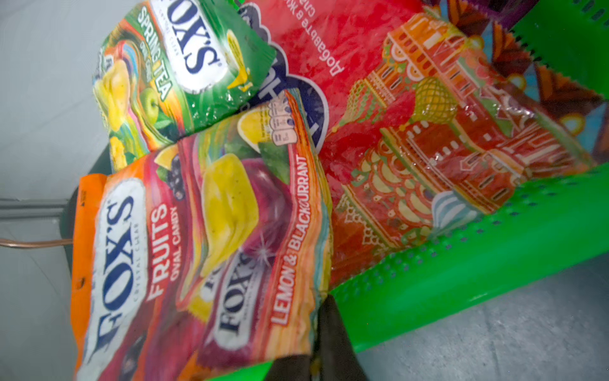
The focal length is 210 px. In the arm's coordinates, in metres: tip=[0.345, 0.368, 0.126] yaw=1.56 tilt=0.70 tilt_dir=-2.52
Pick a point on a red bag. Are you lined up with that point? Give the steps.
Red bag: at (428, 132)
Where the gripper would land if it went straight down: (310, 308)
Offset right in the image ≈ 0.050 m
Offset up in the image ≈ 0.081 m
Image right, in the arm's axes = (cos(yaw), sin(yaw)) = (cos(1.56), sin(1.56)) = (0.011, 1.000)
Image up, in the arm's axes = (-sin(yaw), cos(yaw)) = (-1.000, 0.011)
Move = offset right * image right + offset up * image up = 0.050 * (0.011, 1.000) + 0.081 * (-1.000, 0.011) = (-0.080, 0.051) m
New position = tip + move = (0.345, 0.368) + (-0.080, 0.051) = (0.265, 0.419) m
Distance to move = sqrt((-0.080)^2 + 0.051^2) = 0.095 m
Lined up (within 0.02 m)? 0.095 >= 0.02, so no
